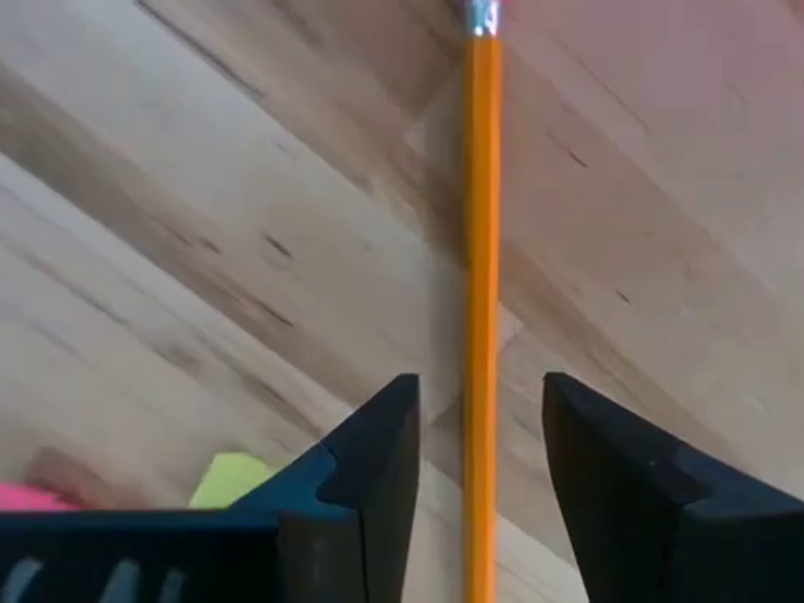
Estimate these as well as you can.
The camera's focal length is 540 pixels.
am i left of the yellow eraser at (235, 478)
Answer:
No.
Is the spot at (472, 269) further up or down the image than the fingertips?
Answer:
Up.
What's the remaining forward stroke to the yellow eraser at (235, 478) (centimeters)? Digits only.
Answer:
1.7
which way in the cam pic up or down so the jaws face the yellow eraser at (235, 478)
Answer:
down
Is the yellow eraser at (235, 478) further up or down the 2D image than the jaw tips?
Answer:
Down.
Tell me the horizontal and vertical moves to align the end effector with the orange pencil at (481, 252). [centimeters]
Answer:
left by 0.1, up by 2.4
